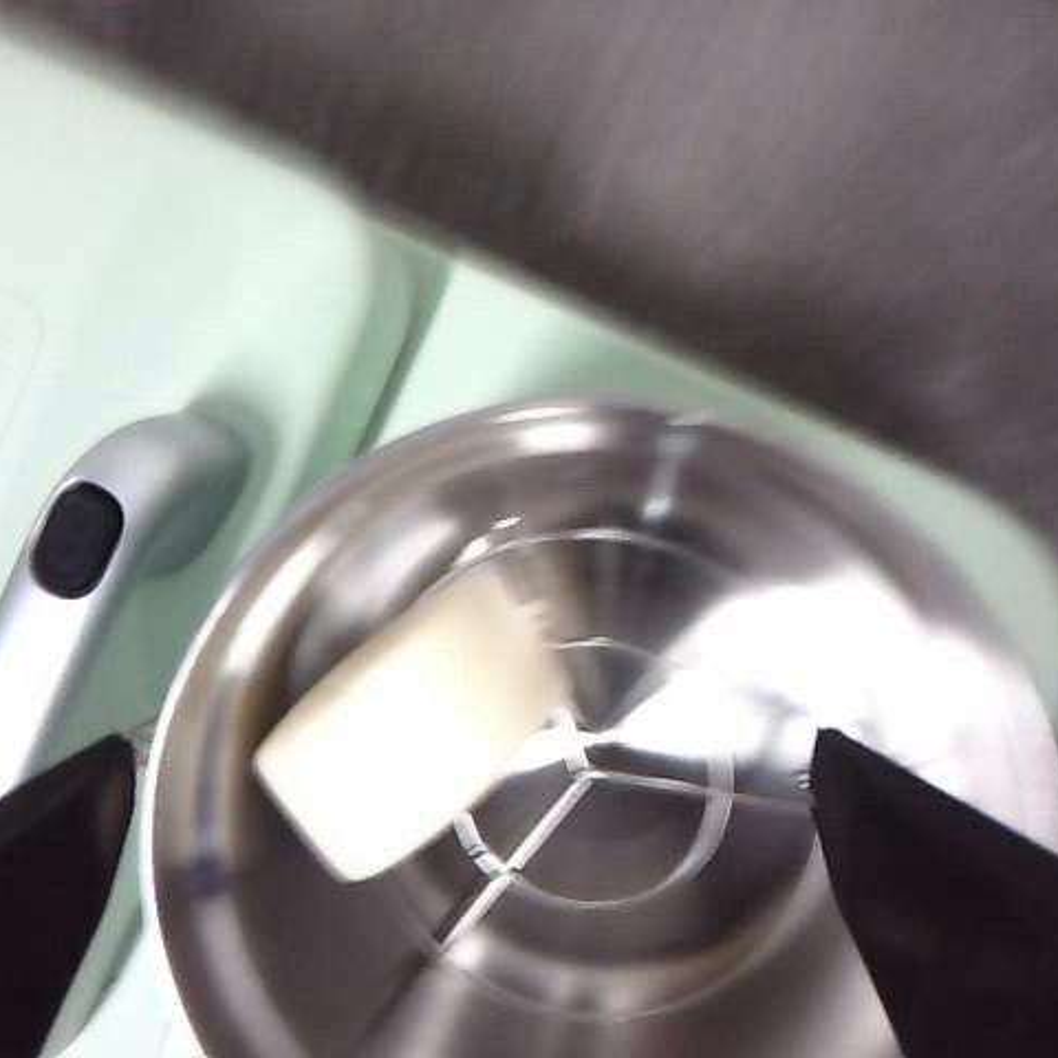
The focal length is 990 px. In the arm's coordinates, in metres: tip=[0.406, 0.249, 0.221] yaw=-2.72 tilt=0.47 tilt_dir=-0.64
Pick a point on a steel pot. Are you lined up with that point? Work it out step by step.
Steel pot: pixel (940, 664)
Going straight down, the gripper lands at: (560, 690)
Offset right in the image: about 0.063 m
Offset up in the image: about 0.010 m
Image right, in the arm's axes = (cos(yaw), sin(yaw)) = (cos(-2.72), sin(-2.72)) = (-0.912, -0.409)
Image up, in the arm's axes = (-sin(yaw), cos(yaw)) = (0.409, -0.912)
Move = offset right * image right + offset up * image up = 0.063 * (-0.912, -0.409) + 0.010 * (0.409, -0.912) = (-0.053, -0.035) m
Goal = tip + move = (0.406, 0.249) + (-0.053, -0.035) = (0.353, 0.214) m
Distance to move = sqrt((-0.053)^2 + (-0.035)^2) = 0.064 m
Lined up (within 0.02 m)? 0.064 >= 0.02, so no
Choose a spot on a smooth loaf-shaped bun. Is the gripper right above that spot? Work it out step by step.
Smooth loaf-shaped bun: pixel (404, 724)
Going straight down, the gripper lands at: (560, 690)
Offset right in the image: about -0.026 m
Offset up in the image: about -0.005 m
Image right, in the arm's axes = (cos(yaw), sin(yaw)) = (cos(-2.72), sin(-2.72)) = (-0.912, -0.409)
Image up, in the arm's axes = (-sin(yaw), cos(yaw)) = (0.409, -0.912)
Move = offset right * image right + offset up * image up = -0.026 * (-0.912, -0.409) + (-0.005) * (0.409, -0.912) = (0.022, 0.015) m
Goal = tip + move = (0.406, 0.249) + (0.022, 0.015) = (0.428, 0.264) m
Distance to move = sqrt(0.022^2 + 0.015^2) = 0.027 m
Lined up (within 0.02 m)? 0.027 >= 0.02, so no
